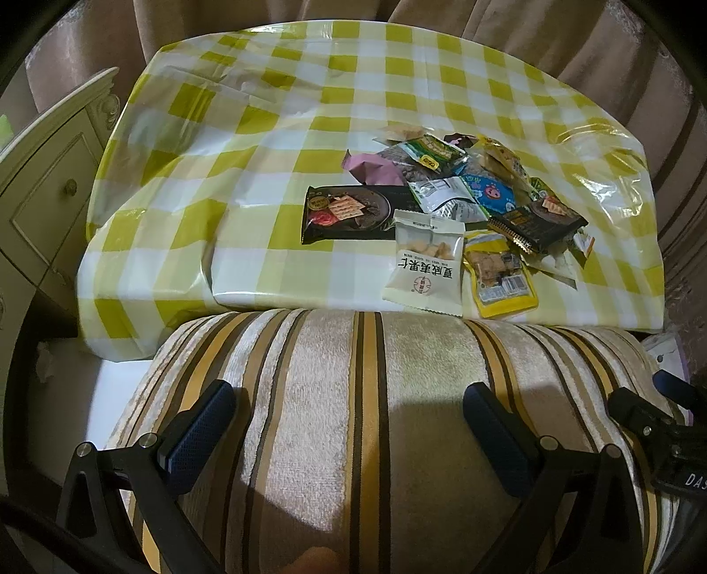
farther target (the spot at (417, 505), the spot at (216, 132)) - the spot at (216, 132)
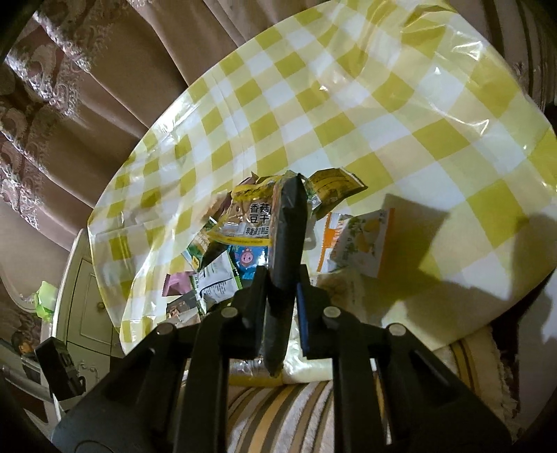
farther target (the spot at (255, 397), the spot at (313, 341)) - the spot at (255, 397)
